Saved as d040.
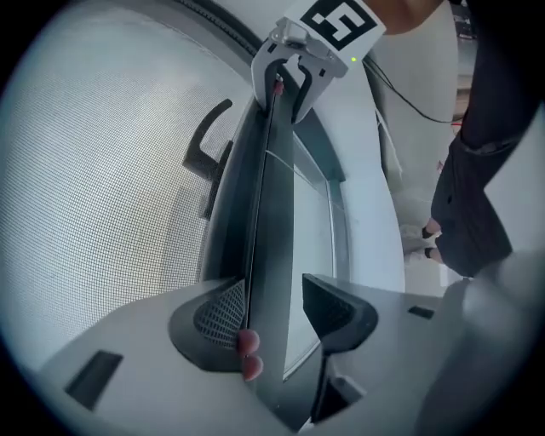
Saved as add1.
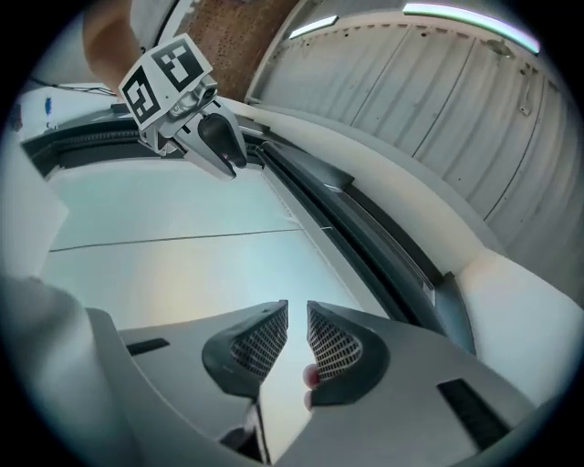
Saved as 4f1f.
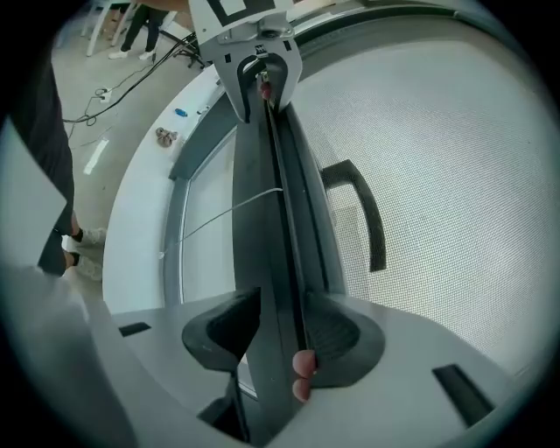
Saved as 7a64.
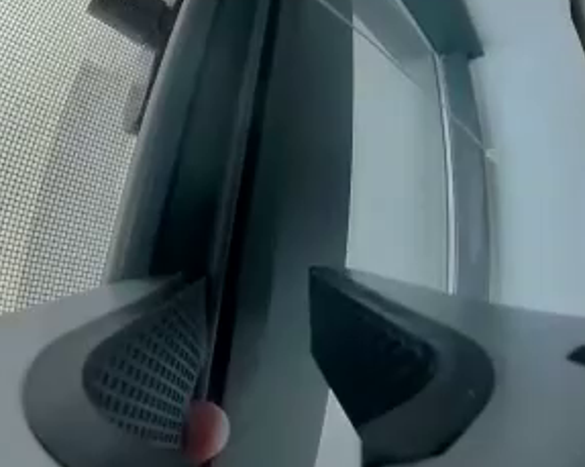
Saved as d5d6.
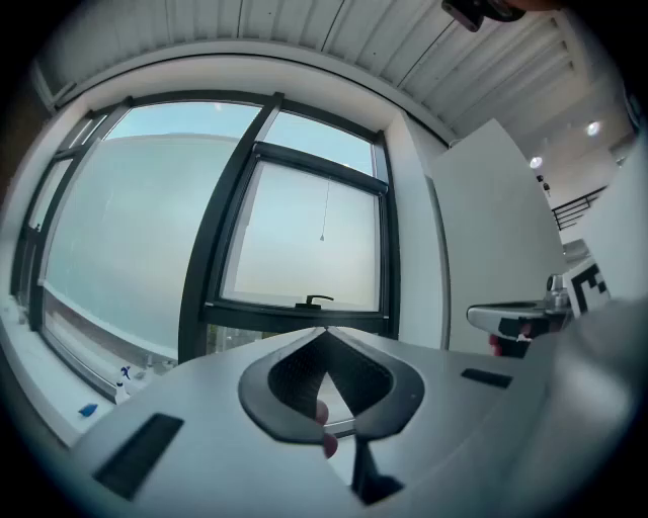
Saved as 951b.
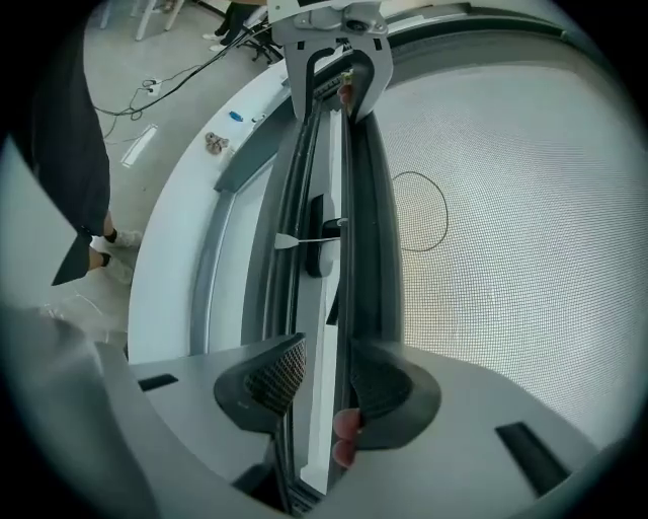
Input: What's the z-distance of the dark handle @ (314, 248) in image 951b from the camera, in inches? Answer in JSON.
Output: {"estimate_in": 7}
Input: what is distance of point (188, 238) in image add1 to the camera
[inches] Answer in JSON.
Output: {"estimate_in": 8}
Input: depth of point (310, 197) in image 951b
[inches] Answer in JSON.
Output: {"estimate_in": 8}
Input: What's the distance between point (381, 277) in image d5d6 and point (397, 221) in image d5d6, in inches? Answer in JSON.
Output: {"estimate_in": 14}
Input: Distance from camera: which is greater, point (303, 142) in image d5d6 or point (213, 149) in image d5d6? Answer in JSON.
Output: {"estimate": "point (303, 142) in image d5d6"}
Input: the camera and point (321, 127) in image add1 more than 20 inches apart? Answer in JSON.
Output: {"estimate": true}
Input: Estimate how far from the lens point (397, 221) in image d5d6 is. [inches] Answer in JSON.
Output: {"estimate_in": 35}
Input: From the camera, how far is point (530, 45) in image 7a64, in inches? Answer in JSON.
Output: {"estimate_in": 24}
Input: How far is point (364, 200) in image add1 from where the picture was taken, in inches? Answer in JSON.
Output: {"estimate_in": 34}
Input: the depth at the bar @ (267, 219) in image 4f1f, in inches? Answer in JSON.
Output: {"estimate_in": 5}
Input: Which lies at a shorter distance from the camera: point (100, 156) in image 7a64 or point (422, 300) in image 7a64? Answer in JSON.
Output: {"estimate": "point (422, 300) in image 7a64"}
